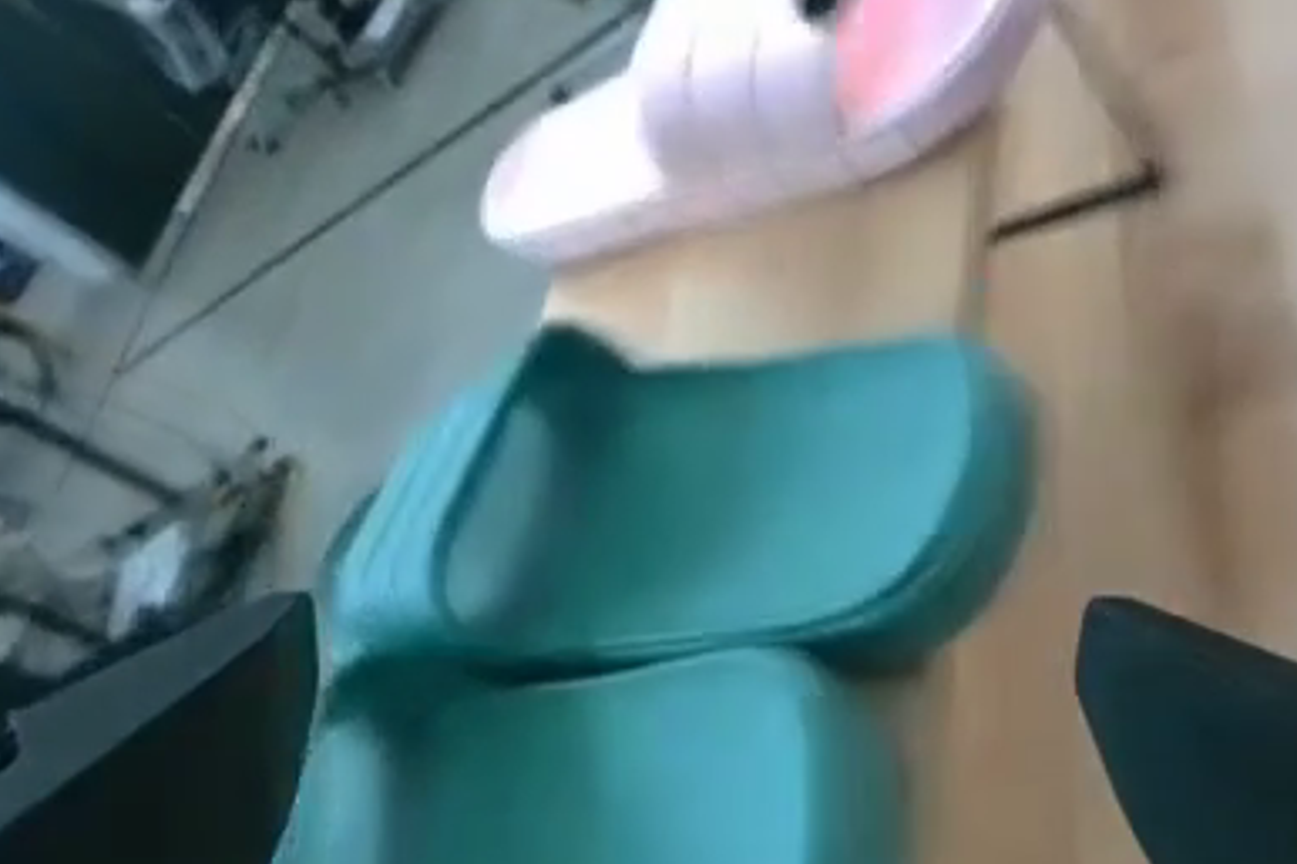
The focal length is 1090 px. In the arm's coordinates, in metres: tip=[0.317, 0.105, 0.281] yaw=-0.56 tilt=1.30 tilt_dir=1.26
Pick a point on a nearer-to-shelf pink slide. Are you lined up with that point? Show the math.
Nearer-to-shelf pink slide: at (771, 105)
Going straight down, the gripper lands: below the image
Error right in the image: about -0.006 m
Error up in the image: about 0.252 m
Image right, in the arm's axes = (cos(yaw), sin(yaw)) = (cos(-0.56), sin(-0.56)) = (0.847, -0.531)
Image up, in the arm's axes = (-sin(yaw), cos(yaw)) = (0.531, 0.847)
Move = error right * image right + error up * image up = -0.006 * (0.847, -0.531) + 0.252 * (0.531, 0.847) = (0.129, 0.217) m
Goal = tip + move = (0.317, 0.105) + (0.129, 0.217) = (0.446, 0.322) m
Length of the move = sqrt(0.129^2 + 0.217^2) = 0.252 m
Lined up (within 0.02 m)? 0.252 >= 0.02, so no
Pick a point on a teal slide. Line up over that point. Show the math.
Teal slide: at (630, 519)
Going straight down, the gripper lands: below the image
Error right in the image: about -0.088 m
Error up in the image: about 0.146 m
Image right, in the arm's axes = (cos(yaw), sin(yaw)) = (cos(-0.56), sin(-0.56)) = (0.847, -0.531)
Image up, in the arm's axes = (-sin(yaw), cos(yaw)) = (0.531, 0.847)
Move = error right * image right + error up * image up = -0.088 * (0.847, -0.531) + 0.146 * (0.531, 0.847) = (0.003, 0.170) m
Goal = tip + move = (0.317, 0.105) + (0.003, 0.170) = (0.320, 0.275) m
Length of the move = sqrt(0.003^2 + 0.170^2) = 0.170 m
Already lined up (within 0.02 m)? 0.170 >= 0.02, so no
